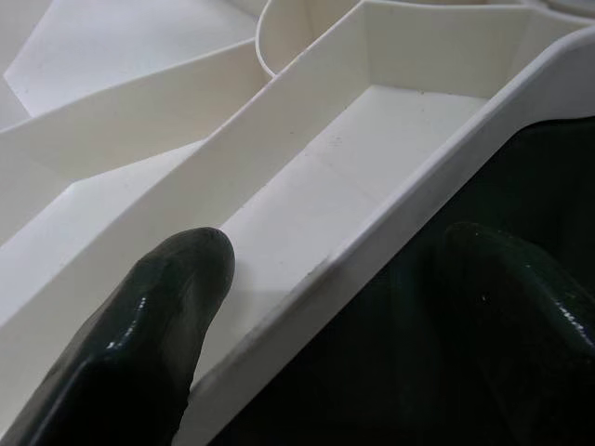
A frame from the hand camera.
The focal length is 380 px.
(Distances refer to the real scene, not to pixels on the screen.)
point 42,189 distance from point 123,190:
0.041 m
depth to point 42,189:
0.176 m
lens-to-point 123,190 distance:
0.170 m
